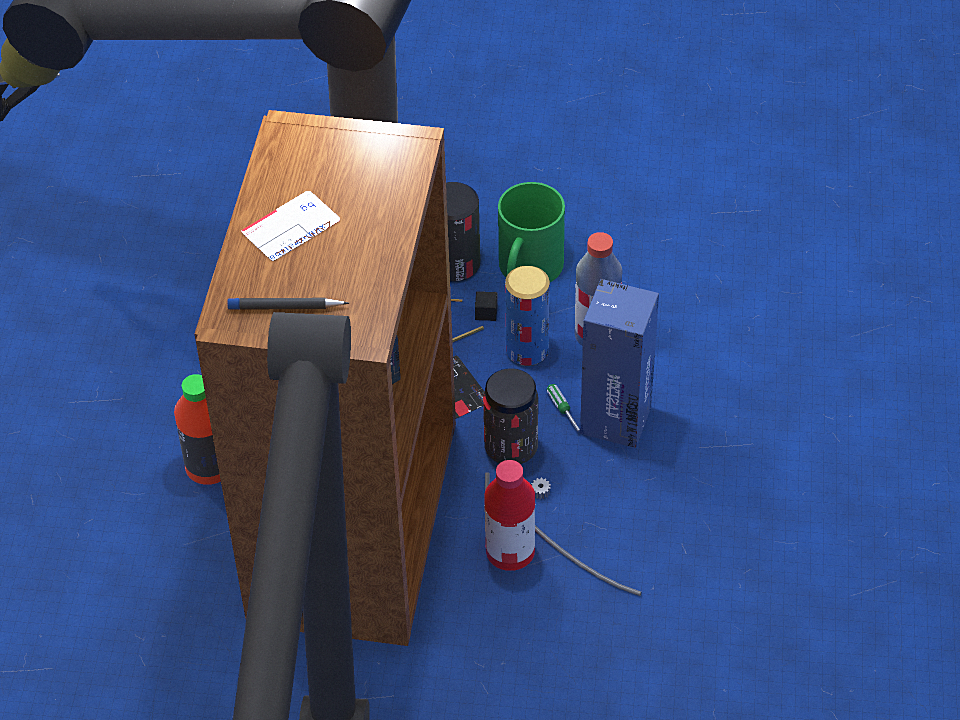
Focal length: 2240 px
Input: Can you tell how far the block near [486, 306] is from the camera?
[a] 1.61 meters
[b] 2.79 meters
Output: b
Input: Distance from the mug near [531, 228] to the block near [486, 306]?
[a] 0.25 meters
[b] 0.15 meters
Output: b
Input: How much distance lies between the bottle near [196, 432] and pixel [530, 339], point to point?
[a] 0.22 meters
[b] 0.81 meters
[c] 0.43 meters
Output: c
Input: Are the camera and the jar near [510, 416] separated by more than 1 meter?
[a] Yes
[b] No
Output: a
